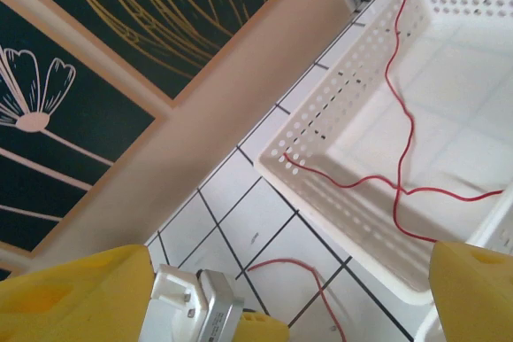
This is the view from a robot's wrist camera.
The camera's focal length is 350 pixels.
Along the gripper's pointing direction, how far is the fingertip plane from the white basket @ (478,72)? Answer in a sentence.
In the gripper's forward direction, the gap from the tips to the white basket @ (478,72) measures 32.7cm.
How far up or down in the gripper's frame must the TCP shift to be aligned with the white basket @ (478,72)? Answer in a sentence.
The TCP, moving up or down in gripper coordinates to center on the white basket @ (478,72), needs to go 4.5cm down.
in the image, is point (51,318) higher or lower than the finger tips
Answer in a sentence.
Point (51,318) is lower in the image.
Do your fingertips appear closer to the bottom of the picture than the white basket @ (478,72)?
Yes.
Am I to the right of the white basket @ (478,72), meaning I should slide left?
no
